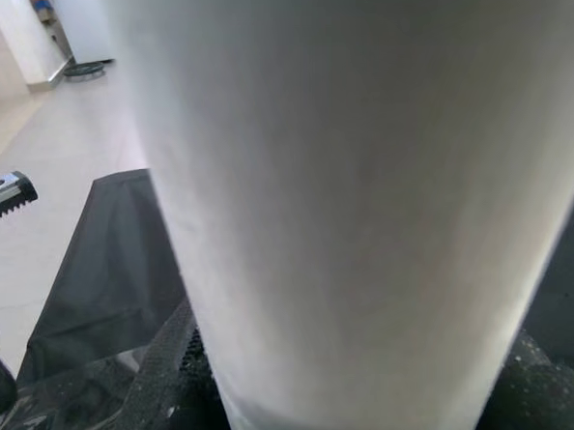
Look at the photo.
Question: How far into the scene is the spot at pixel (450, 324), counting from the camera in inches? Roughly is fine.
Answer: 2 inches

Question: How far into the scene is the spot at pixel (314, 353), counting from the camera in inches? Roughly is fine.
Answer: 2 inches

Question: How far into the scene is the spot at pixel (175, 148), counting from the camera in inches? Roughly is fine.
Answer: 2 inches

